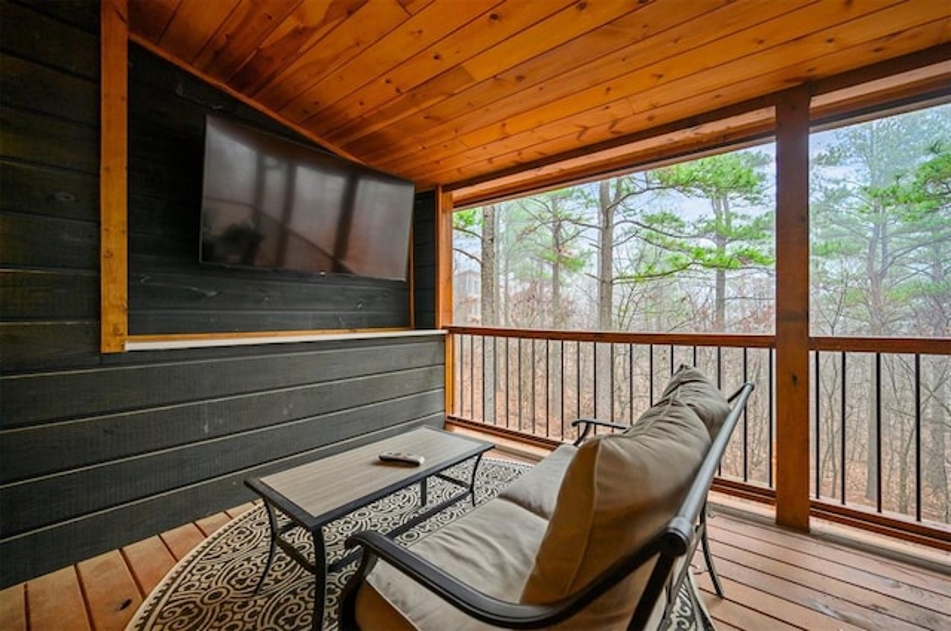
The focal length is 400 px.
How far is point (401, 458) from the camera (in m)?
1.751
